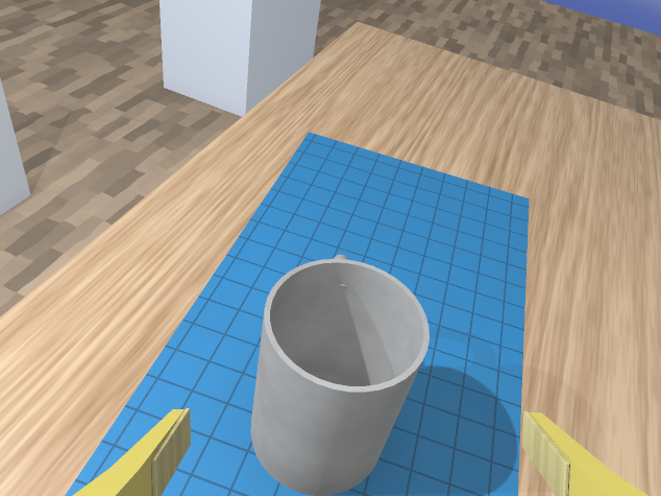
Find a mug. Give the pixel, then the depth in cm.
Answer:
(338,346), 36.9 cm

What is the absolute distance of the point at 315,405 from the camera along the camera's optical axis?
269mm

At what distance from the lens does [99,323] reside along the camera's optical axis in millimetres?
397

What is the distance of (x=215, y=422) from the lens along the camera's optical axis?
357mm

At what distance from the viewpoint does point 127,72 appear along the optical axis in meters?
2.432

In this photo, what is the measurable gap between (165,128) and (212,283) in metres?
1.877

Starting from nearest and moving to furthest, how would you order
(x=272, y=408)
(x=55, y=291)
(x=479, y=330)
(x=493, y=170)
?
1. (x=272, y=408)
2. (x=55, y=291)
3. (x=479, y=330)
4. (x=493, y=170)

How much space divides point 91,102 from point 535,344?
2.195 m

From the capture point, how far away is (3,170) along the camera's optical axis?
1.636 metres

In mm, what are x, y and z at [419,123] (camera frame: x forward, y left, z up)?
(676, -109, 152)

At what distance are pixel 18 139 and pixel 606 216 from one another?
2004 mm

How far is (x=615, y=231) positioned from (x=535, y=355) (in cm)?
22.0

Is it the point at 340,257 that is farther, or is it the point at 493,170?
the point at 493,170

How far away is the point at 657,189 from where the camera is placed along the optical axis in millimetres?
651

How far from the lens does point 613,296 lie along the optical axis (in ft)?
1.650

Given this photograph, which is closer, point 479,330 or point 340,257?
point 340,257

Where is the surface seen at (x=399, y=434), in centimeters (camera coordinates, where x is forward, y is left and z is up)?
(37.0, -4.6, -12.4)

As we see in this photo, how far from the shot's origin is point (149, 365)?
0.379 metres
